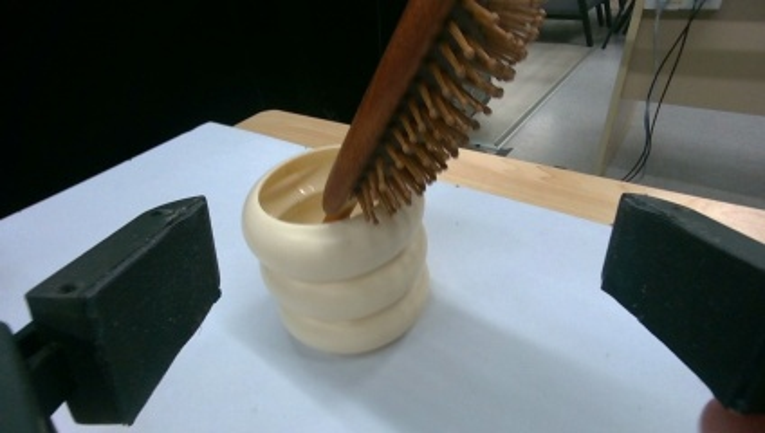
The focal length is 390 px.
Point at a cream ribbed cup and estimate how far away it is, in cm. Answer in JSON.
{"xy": [338, 262], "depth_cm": 19.2}
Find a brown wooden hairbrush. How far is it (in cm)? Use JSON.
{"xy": [424, 89], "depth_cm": 13.2}
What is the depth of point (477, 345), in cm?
23.8
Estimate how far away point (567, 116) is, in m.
2.010
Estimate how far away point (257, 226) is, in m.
0.201
